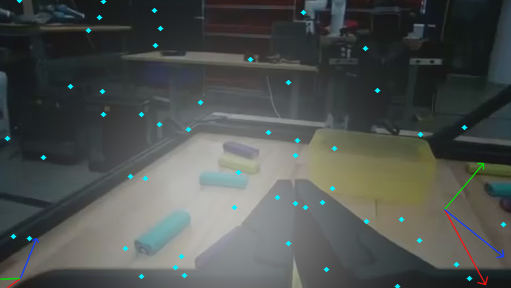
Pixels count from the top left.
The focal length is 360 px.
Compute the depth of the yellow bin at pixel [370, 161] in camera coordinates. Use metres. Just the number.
0.52
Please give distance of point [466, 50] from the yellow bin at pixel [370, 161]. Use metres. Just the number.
5.06
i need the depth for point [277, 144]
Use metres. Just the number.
0.76
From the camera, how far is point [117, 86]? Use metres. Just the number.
3.79
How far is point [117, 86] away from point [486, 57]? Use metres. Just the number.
4.65
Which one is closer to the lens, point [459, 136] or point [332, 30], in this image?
point [459, 136]
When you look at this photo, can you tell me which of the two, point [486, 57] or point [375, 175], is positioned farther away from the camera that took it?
point [486, 57]
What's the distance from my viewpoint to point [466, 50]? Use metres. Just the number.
4.64
